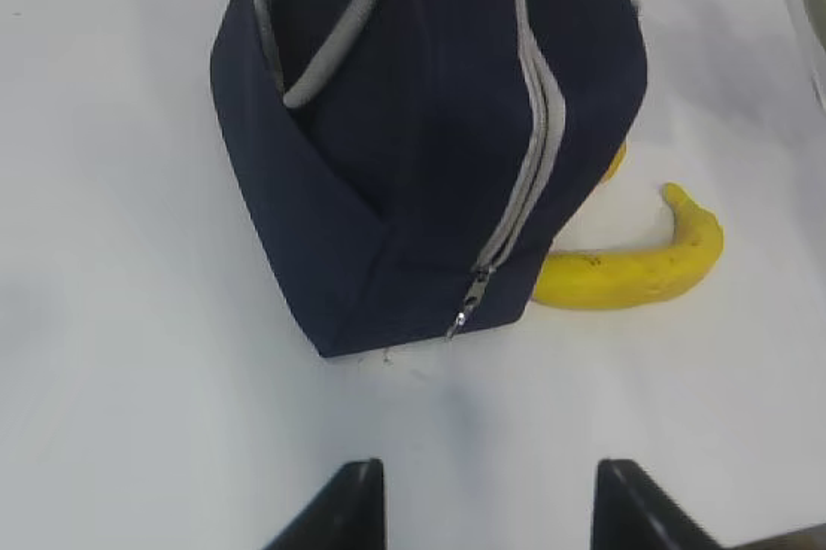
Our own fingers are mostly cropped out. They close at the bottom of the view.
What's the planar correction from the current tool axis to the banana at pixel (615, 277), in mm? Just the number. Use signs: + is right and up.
84, -68
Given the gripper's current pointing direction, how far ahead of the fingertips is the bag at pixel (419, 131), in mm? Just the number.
189
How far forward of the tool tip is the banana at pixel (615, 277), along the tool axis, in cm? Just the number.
35.1
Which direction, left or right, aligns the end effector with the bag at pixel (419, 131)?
left
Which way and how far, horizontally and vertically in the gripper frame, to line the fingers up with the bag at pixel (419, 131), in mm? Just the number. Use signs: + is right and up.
-26, 42
